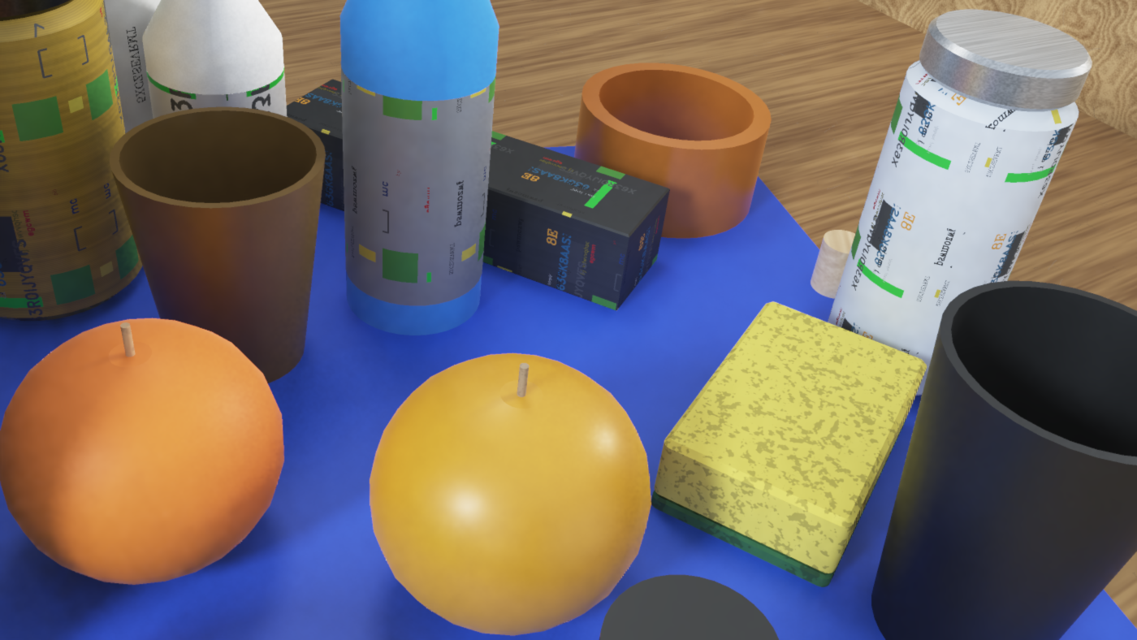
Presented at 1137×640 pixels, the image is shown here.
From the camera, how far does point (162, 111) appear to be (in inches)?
17.08

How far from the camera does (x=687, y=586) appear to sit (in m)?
0.183

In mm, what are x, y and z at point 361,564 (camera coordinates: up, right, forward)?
(-77, -65, 340)

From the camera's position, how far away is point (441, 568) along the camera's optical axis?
0.285 m

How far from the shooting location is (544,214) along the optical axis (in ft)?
1.480

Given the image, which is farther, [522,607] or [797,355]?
[797,355]

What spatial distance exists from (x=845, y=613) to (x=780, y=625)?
0.023 metres

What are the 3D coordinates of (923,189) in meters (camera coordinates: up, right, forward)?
(0.046, 0.126, 0.382)

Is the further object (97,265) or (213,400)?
(97,265)

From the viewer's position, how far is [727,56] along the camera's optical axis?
69.8cm

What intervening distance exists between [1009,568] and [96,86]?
0.335 m

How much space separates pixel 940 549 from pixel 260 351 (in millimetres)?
239

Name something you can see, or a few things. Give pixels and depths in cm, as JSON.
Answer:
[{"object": "jar", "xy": [959, 172], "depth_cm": 37.1}]

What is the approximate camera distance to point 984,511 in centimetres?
28.0

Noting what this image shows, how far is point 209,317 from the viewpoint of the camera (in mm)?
371

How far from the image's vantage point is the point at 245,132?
395 millimetres

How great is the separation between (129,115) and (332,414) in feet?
0.563

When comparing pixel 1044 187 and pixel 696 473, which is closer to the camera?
pixel 696 473
